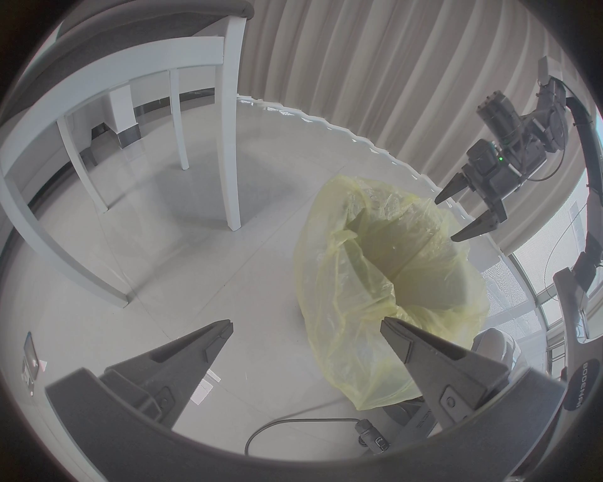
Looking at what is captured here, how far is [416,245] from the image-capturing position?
23.7 cm

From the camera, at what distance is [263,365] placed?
0.846ft

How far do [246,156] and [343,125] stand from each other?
951 mm

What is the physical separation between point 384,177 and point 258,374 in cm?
101.4

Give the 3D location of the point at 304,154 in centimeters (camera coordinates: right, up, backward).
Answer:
(1.7, 42.1, -73.6)

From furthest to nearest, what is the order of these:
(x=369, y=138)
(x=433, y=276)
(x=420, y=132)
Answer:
(x=369, y=138) → (x=420, y=132) → (x=433, y=276)

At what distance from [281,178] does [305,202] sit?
0.147 m

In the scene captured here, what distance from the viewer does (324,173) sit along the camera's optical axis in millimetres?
677

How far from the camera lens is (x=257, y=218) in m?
0.448

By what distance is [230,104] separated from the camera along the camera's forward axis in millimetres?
185

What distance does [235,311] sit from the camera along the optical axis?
0.994 feet

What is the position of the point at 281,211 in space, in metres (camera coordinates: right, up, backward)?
(-0.059, 0.090, -0.487)

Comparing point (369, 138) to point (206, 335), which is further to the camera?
point (369, 138)

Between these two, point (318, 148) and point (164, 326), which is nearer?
point (164, 326)

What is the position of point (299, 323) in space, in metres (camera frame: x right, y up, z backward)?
(-0.002, -0.175, -0.322)

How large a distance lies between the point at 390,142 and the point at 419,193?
1.610ft

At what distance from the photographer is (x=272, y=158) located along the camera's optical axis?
0.648m

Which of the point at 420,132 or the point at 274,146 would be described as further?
the point at 420,132

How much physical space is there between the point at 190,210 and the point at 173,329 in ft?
1.042

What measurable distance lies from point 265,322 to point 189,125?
1116mm

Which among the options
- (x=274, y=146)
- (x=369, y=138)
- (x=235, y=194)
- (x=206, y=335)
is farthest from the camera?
(x=369, y=138)

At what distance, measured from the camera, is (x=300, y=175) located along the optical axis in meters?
0.619

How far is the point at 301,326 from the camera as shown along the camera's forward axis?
0.321 meters
